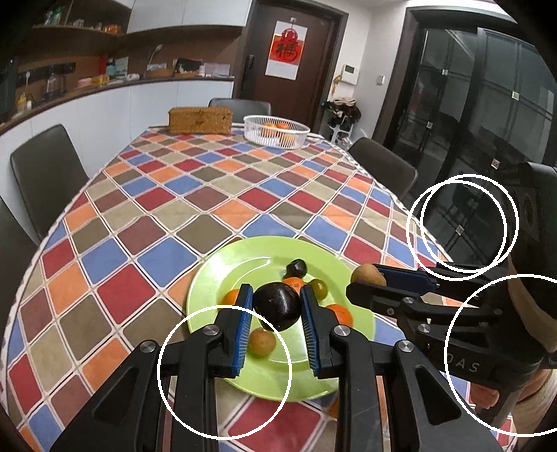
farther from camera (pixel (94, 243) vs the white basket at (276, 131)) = The white basket at (276, 131)
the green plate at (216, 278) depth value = 24 centimeters
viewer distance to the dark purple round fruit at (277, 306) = 11 centimeters
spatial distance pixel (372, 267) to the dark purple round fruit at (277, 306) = 8 centimeters
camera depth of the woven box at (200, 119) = 69 centimeters
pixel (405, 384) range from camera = 5 centimeters
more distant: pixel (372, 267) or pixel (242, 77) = Pixel (242, 77)
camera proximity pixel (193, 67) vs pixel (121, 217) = Pixel (121, 217)
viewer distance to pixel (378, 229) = 43 centimeters
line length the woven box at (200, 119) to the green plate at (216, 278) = 70 centimeters
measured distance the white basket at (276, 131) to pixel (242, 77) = 163 centimeters
